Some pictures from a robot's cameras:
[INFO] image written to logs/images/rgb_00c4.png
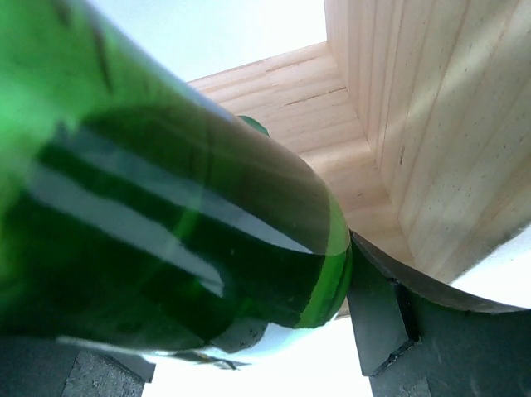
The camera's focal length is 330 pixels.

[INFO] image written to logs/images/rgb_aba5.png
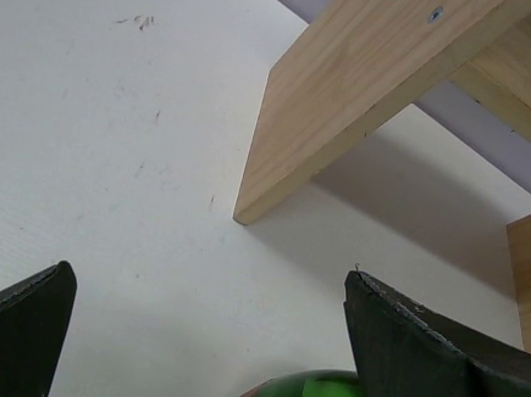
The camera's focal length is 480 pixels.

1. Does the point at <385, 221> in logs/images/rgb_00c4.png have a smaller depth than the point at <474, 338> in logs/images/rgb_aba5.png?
no
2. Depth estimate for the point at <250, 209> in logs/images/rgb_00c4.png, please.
roughly 76 mm
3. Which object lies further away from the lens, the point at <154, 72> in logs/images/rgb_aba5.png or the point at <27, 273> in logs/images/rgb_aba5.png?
the point at <154, 72> in logs/images/rgb_aba5.png
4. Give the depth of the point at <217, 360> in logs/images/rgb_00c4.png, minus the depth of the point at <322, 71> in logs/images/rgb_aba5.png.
-300 mm
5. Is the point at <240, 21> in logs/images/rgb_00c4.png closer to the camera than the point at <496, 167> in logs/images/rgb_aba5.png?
yes
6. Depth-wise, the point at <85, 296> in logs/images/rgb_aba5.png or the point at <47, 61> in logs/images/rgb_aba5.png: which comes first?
the point at <85, 296> in logs/images/rgb_aba5.png
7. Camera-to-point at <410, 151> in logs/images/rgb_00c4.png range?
roughly 134 mm
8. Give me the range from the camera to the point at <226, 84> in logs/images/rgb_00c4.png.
roughly 262 mm
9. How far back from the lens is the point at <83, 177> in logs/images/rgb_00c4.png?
roughly 51 mm
